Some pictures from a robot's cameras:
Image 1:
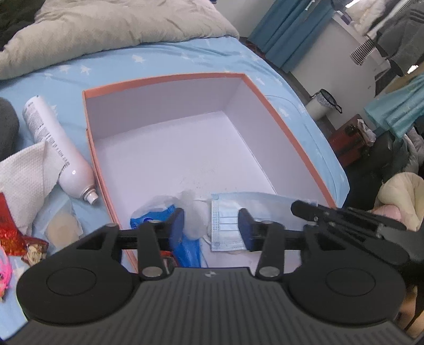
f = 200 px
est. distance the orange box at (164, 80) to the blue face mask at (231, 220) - 0.238 meters.
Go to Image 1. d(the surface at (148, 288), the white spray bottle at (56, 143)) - 0.283 meters.
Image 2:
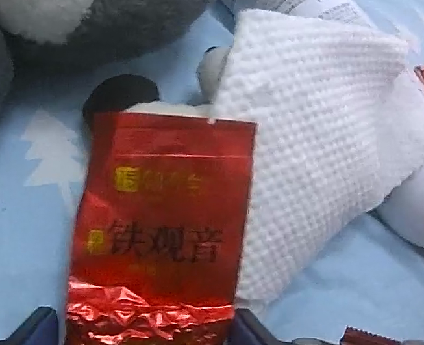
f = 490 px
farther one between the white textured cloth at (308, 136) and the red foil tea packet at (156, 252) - The white textured cloth.
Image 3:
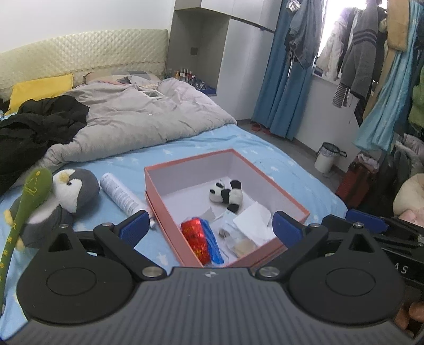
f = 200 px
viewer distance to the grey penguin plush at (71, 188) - 0.423 meters.
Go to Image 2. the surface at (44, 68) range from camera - 0.198 meters.
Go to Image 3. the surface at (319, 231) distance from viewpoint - 0.084 meters.
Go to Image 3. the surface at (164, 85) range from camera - 1.313 meters.
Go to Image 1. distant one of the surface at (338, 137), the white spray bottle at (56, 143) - The surface at (338, 137).
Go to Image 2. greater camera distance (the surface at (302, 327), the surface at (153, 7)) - The surface at (302, 327).
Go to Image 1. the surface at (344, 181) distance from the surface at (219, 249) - 0.528 meters.
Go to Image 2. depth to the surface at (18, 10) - 0.144 meters.
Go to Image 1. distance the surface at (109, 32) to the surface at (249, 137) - 0.429 meters.
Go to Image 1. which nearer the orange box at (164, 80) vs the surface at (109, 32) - The orange box at (164, 80).
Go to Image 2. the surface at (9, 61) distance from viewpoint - 0.158 meters.
